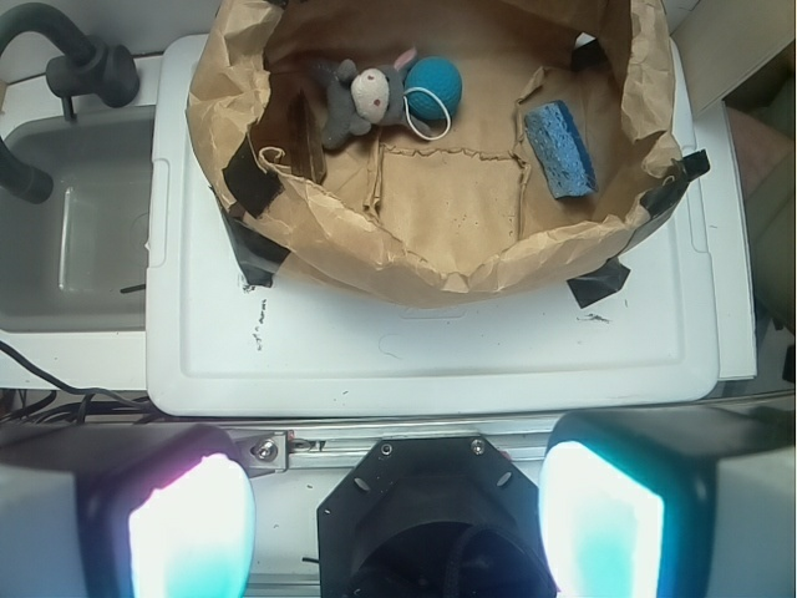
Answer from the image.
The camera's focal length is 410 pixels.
Which is further into the scene, the sink or the sponge? Answer: sink
How long is the sponge in reality, in cm? Number only. Answer: 6.7
Please estimate how far the sink @ (74, 224) lies from the sponge @ (559, 150). In cm, please. Number only. Answer: 40.3
Based on this photo, what's the distance between the bag @ (372, 254) and the white lid @ (436, 350), in cm? Number only. Answer: 13.8
